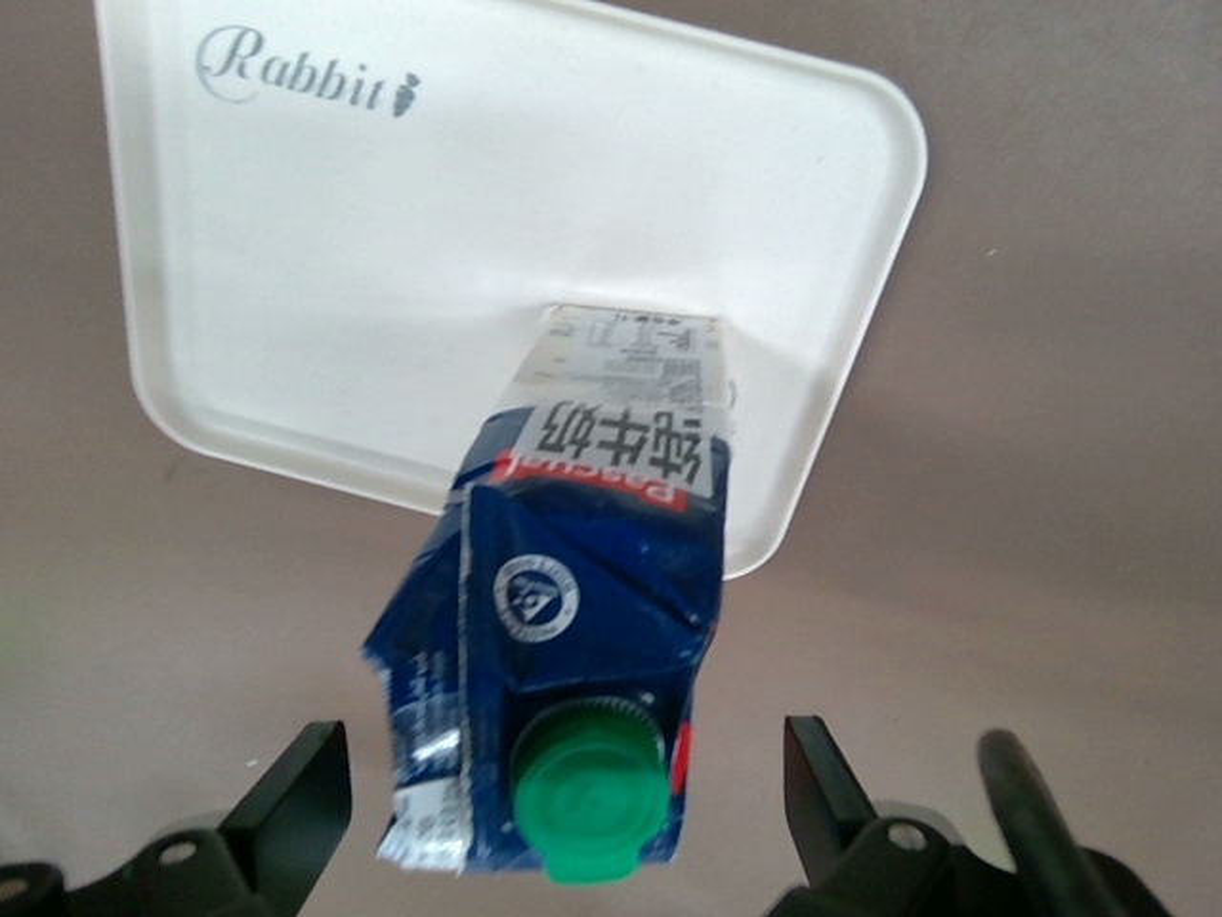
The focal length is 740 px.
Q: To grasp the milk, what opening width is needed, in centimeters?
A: ~6.5 centimetres.
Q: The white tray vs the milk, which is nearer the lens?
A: The milk.
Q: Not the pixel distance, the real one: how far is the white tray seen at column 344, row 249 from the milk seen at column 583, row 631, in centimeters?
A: ~22.1 centimetres.
